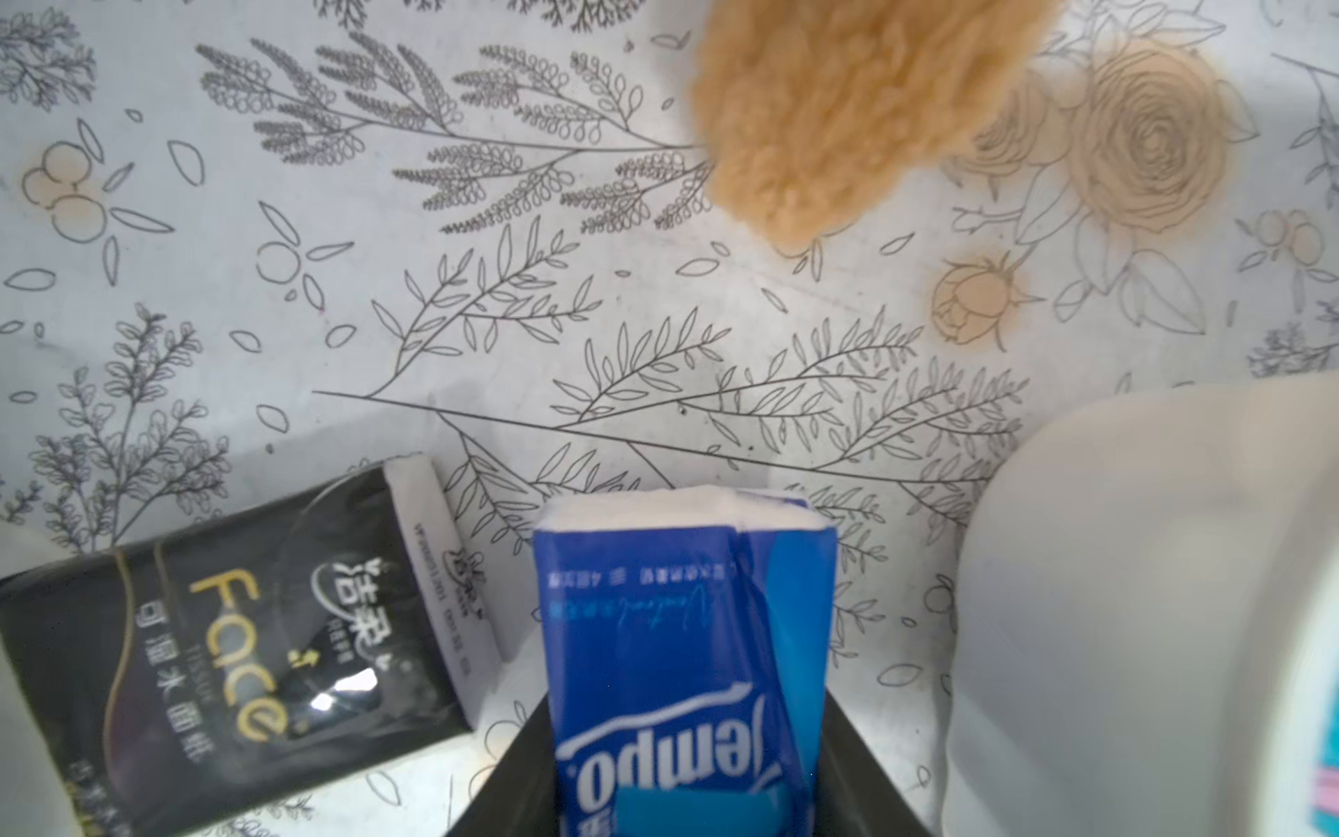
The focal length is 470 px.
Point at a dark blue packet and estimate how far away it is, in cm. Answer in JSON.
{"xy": [681, 616], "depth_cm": 6.4}
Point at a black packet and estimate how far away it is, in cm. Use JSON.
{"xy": [238, 639], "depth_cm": 7.5}
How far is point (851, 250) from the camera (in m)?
0.105
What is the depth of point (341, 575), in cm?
7.8
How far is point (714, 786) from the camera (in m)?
0.065
